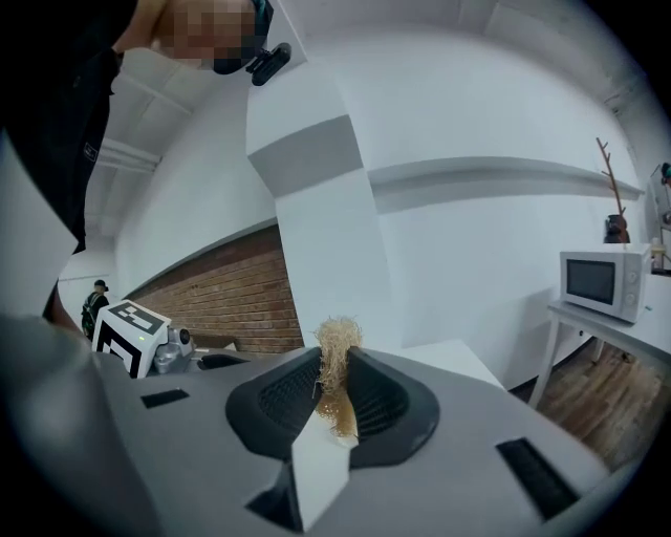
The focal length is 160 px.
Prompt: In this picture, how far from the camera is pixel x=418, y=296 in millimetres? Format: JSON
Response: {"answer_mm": 684}

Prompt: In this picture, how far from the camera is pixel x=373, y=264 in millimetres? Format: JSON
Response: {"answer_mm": 554}

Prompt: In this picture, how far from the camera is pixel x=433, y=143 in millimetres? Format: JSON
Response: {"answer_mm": 481}

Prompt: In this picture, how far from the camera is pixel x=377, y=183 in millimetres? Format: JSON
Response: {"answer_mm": 664}

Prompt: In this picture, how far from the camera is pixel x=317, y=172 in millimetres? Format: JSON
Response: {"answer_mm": 543}

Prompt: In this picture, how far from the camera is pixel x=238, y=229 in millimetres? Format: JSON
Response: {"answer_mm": 746}

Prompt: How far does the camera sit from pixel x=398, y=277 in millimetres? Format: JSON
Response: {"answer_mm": 699}

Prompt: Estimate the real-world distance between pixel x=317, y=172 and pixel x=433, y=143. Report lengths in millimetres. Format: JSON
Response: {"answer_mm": 489}

